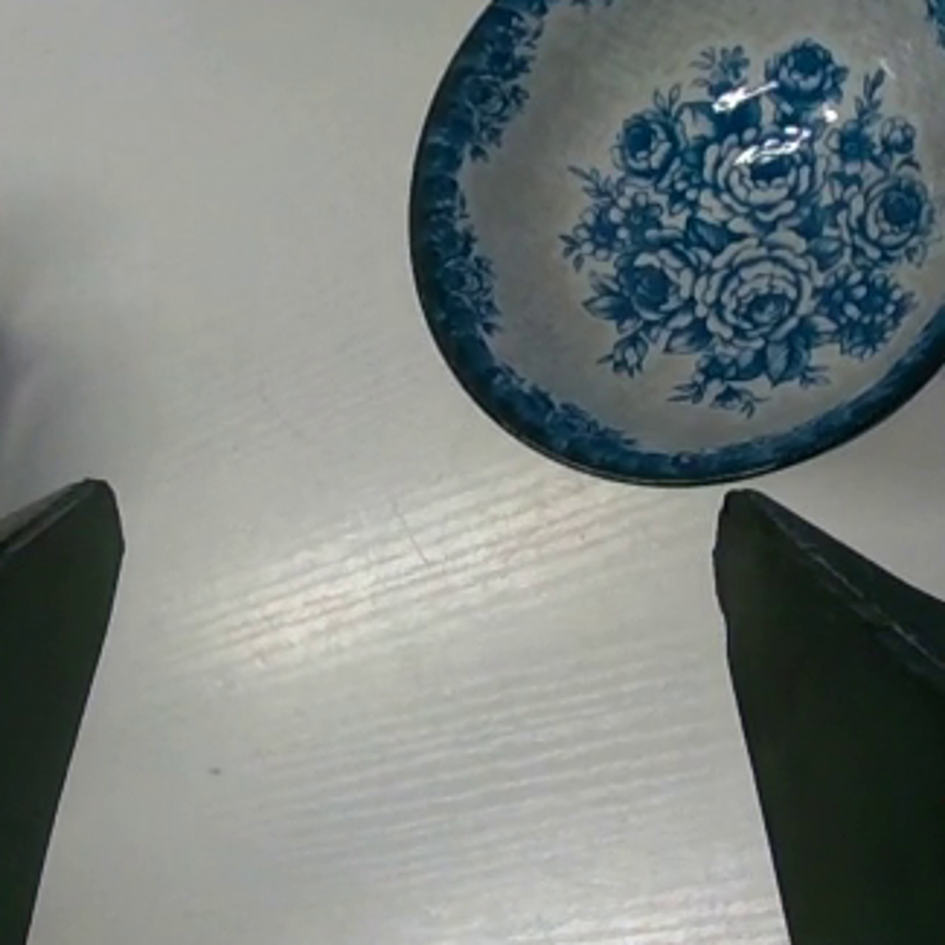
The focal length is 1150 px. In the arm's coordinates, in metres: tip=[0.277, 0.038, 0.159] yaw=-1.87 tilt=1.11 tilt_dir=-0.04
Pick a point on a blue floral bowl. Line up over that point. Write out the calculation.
Blue floral bowl: pixel (722, 167)
Going straight down, the gripper lands at: (717, 543)
Gap right in the image ≈ 0.014 m
Gap up in the image ≈ 0.083 m
Image right, in the arm's axes = (cos(yaw), sin(yaw)) = (cos(-1.87), sin(-1.87)) = (-0.295, -0.956)
Image up, in the arm's axes = (-sin(yaw), cos(yaw)) = (0.956, -0.295)
Move = gap right × image right + gap up × image up = 0.014 × (-0.295, -0.956) + 0.083 × (0.956, -0.295) = (0.075, -0.038) m
Target = tip + move = (0.277, 0.038) + (0.075, -0.038) = (0.352, 0.000) m
Distance to move = √(0.075² + (-0.038)²) = 0.084 m
Lined up to begin with (within 0.02 m)? 0.084 ≥ 0.02, so no
